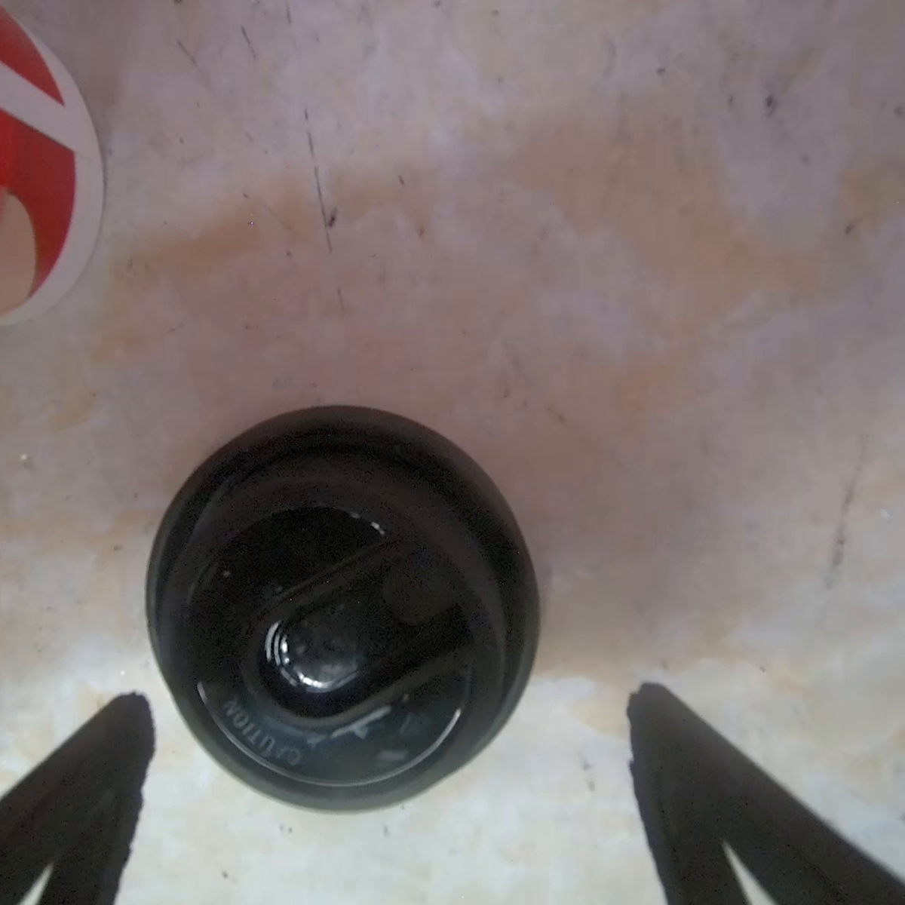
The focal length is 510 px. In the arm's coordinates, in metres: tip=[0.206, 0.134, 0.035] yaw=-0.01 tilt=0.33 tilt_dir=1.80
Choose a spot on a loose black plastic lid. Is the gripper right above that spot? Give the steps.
Loose black plastic lid: at (342, 608)
Spot straight below the gripper: (392, 696)
Error right in the picture ~ -0.010 m
Error up in the picture ~ 0.017 m
Picture right, in the arm's axes = (cos(yaw), sin(yaw)) = (cos(-0.01), sin(-0.01)) = (1.000, -0.010)
Picture up, in the arm's axes = (-sin(yaw), cos(yaw)) = (0.010, 1.000)
Move = error right * picture right + error up * picture up = -0.010 * (1.000, -0.010) + 0.017 * (0.010, 1.000) = (-0.010, 0.017) m
Target = tip + move = (0.206, 0.134) + (-0.010, 0.017) = (0.196, 0.151) m
Length of the move = sqrt((-0.010)**2 + 0.017**2) = 0.01972 m
Lined up (within 0.02 m)? 0.01972 < 0.02, so yes
